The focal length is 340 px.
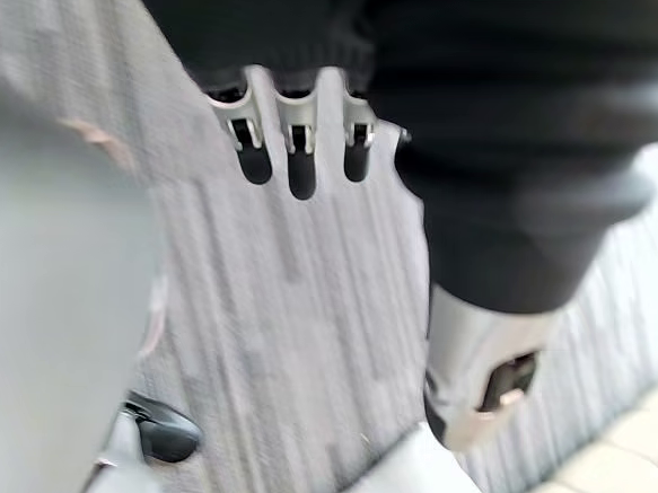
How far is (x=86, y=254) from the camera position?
13.6 centimetres

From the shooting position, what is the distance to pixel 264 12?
0.220ft

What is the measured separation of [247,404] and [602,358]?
1094 millimetres

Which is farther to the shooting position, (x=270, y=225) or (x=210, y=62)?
(x=270, y=225)

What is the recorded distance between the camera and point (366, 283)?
2.340 feet

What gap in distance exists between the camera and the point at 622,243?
1.138 m

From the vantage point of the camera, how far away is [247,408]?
23.07 inches

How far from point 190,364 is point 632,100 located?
607 millimetres

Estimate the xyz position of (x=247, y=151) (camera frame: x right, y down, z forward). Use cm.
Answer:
(-3.6, -4.2, 15.3)

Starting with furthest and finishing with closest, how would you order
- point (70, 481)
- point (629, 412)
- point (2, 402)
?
point (629, 412)
point (70, 481)
point (2, 402)

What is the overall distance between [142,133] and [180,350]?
34.7 centimetres

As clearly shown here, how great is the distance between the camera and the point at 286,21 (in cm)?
6.8

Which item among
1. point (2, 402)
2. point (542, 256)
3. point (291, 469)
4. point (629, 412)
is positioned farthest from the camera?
point (629, 412)

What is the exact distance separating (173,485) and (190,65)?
2.083ft

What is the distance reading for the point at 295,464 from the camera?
2.026ft

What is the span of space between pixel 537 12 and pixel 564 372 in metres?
1.191

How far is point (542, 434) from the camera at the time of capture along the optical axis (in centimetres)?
90.9

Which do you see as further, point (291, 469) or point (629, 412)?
point (629, 412)

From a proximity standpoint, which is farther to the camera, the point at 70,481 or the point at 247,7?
the point at 70,481

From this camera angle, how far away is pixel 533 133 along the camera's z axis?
5.5cm

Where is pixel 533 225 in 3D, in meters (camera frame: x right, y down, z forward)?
(0.036, -0.004, 0.060)

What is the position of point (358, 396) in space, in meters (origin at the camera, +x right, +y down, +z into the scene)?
(0.059, 0.302, 0.684)

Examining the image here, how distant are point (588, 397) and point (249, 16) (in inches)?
51.99
